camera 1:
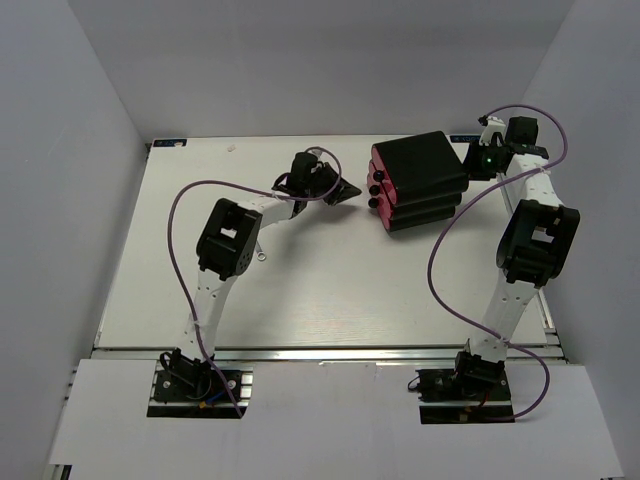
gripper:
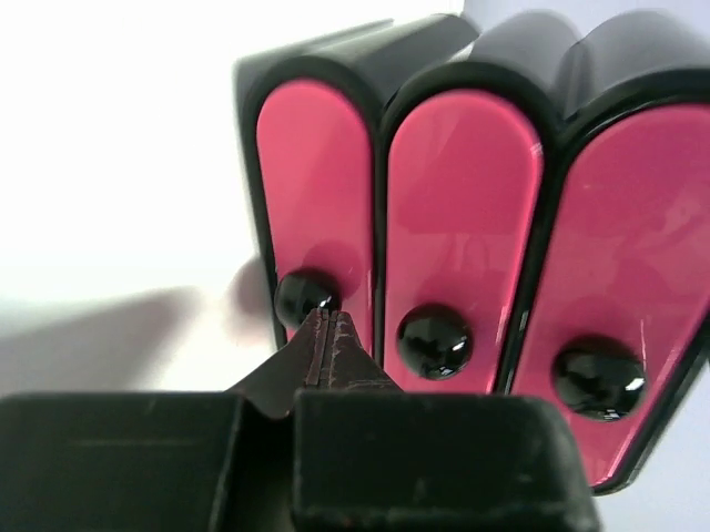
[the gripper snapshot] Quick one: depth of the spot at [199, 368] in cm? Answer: 18.6 centimetres.
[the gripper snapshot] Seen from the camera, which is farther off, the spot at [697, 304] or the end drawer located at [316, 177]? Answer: The end drawer located at [316, 177].
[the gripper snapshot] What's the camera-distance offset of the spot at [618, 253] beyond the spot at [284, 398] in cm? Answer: 6.0 centimetres.
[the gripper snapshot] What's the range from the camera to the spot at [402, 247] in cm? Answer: 16.9 centimetres.
